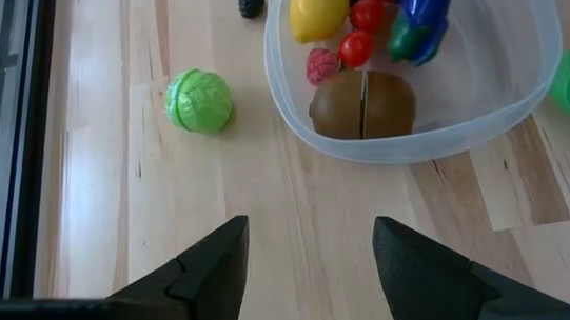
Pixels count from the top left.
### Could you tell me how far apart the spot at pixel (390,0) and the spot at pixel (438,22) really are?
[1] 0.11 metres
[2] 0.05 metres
2

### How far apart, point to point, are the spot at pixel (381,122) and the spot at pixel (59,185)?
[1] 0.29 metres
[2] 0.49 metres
1

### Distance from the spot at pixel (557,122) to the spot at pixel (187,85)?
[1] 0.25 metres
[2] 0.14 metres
1

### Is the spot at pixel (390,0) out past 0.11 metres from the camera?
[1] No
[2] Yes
2

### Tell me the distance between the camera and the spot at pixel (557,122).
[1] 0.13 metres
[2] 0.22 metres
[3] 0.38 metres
2

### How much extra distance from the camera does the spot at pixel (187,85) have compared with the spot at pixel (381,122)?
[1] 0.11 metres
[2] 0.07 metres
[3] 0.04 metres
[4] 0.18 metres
3

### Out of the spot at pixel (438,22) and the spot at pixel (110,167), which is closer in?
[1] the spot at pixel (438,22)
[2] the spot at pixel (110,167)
1

